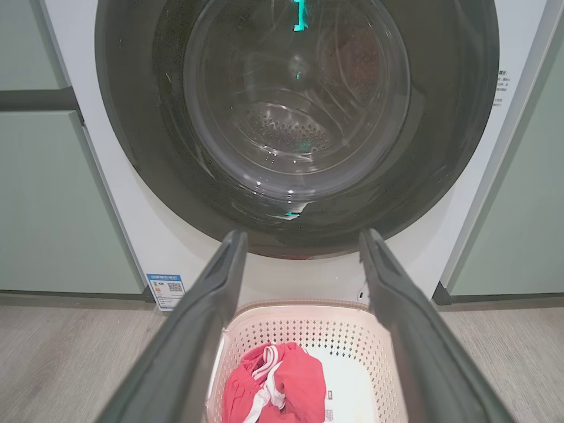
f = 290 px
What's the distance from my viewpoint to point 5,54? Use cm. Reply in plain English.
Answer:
From where the picture was taken, point 5,54 is about 37.7 cm away.
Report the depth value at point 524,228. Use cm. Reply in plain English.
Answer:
Point 524,228 has a depth from the camera of 49.7 cm.
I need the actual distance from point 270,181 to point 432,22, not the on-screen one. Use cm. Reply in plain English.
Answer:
Between point 270,181 and point 432,22, the distance is 31.5 cm.
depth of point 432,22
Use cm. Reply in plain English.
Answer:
Measured from the camera, point 432,22 is 29.7 cm away.
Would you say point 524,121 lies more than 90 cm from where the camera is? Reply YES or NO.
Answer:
NO
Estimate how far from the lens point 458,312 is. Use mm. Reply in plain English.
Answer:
The depth of point 458,312 is 675 mm.
